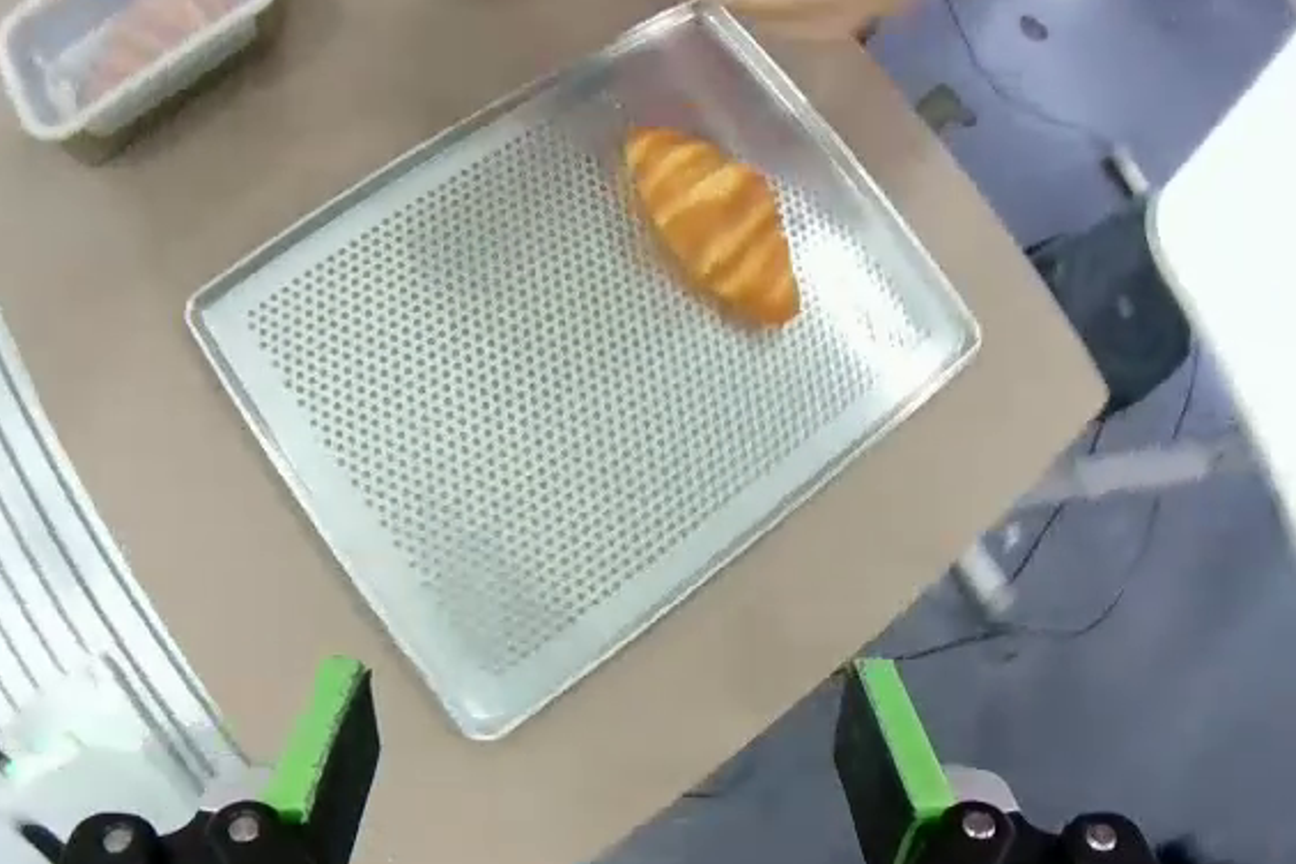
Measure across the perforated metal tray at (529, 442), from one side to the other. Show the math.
True span ≈ 30.8 cm
Edge pixels: (434, 139), (736, 550)
Span in the image = √((736 − 434)² + (550 − 139)²) = 510 px
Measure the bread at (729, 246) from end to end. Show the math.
True span ≈ 13.1 cm
Edge pixels: (671, 129), (769, 324)
Span in the image = √((769 − 671)² + (324 − 129)²) = 218 px
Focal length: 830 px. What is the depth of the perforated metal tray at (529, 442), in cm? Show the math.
Distance = focal length × true span ÷ span in the image = 830 × 30.8 ÷ 510 = 50.1 cm
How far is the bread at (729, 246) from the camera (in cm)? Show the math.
Distance = focal length × true span ÷ span in the image = 830 × 13.1 ÷ 218 = 49.9 cm
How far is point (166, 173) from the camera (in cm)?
46.0
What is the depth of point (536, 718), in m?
0.450
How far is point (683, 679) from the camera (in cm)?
46.7
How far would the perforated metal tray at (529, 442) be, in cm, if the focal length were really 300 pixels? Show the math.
Distance = focal length × true span ÷ span in the image = 300 × 30.8 ÷ 510 = 18.1 cm
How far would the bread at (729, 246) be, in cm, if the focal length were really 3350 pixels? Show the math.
Distance = focal length × true span ÷ span in the image = 3350 × 13.1 ÷ 218 = 201.3 cm
